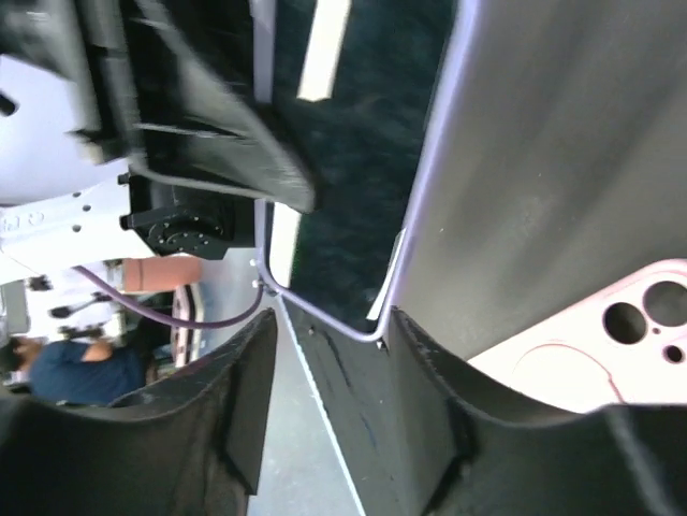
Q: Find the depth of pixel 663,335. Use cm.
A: ~15.2 centimeters
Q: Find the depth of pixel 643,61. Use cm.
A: ~16.5 centimeters
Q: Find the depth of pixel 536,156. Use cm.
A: ~20.6 centimeters
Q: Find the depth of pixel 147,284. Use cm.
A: ~75.4 centimeters
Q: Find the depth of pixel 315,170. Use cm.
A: ~16.7 centimeters
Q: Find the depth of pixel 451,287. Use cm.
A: ~25.7 centimeters
